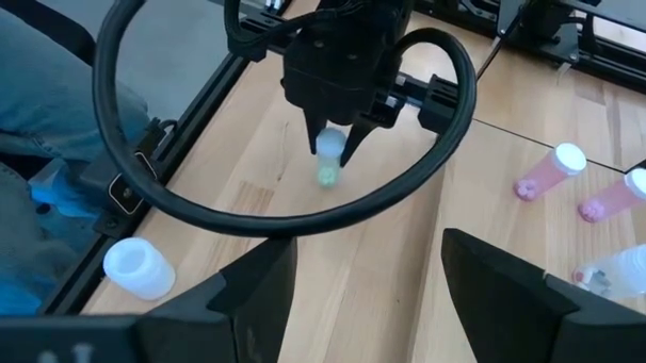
Prompt: how far to the white cap near 139,269 from gripper tips in each direction
Measure in centimeters. Leave out the unit. Positive means right and down and forward.
Response: [-14.5, +7.5, +10.1]

Prompt: How far to the side of the end effector does the tiny pink bottle near 562,164 lie, in centimeters? Leave out the unit. Count right as positive.
Response: +17.1

